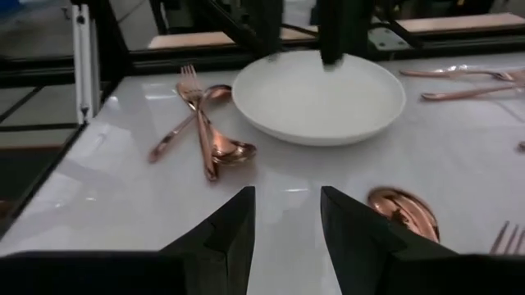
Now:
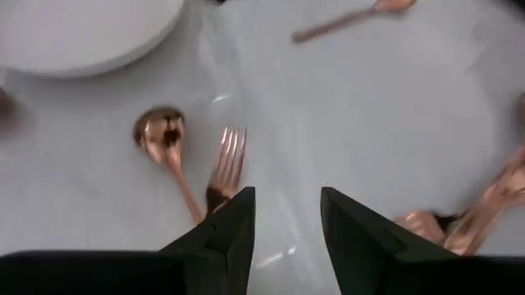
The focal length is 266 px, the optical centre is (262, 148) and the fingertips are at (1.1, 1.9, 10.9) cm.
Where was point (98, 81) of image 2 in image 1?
[313, 152]
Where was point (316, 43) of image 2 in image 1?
out of view
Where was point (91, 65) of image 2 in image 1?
[313, 137]
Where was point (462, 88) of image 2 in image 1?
out of view
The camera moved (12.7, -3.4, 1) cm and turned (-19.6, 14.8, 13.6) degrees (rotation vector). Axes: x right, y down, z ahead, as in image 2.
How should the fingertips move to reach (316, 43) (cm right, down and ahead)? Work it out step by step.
Match in image 1: out of view, so can't triangulate
Depth by eye: about 27.2 cm
Right of the camera = (x - centre x) * depth / focal length = (316 - 262) * 27.2 / 266 = 5.5 cm
Down from the camera = (y - centre y) * depth / focal length = (43 - 148) * 27.2 / 266 = -10.7 cm
Offset = (right, down, depth) - fingertips = (5.5, -10.7, 27.2) - (1.1, 1.9, 10.9) = (4.4, -12.6, 16.3) cm
Between the fingers? no
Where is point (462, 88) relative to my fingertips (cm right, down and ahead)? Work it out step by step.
Match in image 1: out of view, so can't triangulate
Depth by eye: about 24.9 cm
Right of the camera: about 18.9 cm
Down from the camera: about -5.7 cm
Offset = (right, down, depth) - fingertips = (18.9, -5.7, 24.9) - (1.1, 1.9, 10.9) = (17.8, -7.6, 14.0) cm
Between the fingers? no
